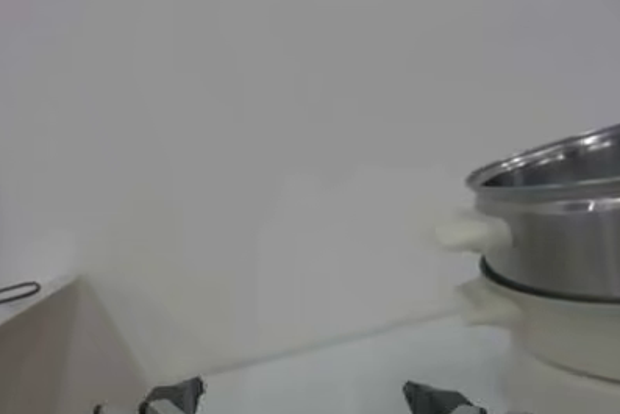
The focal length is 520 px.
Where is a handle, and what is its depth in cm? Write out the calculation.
Pixel: (475, 231)
Edges: (436, 228), (511, 236)
Size in the image = sqrt((511 - 436)^2 + (236 - 228)^2) = 75 px
True size ≈ 5.8 cm
Depth = focal length * true size / size in the image = 520 * 5.8 / 75 = 40.2 cm
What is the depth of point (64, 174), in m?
0.74
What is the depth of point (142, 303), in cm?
77.3
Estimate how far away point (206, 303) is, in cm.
76.7
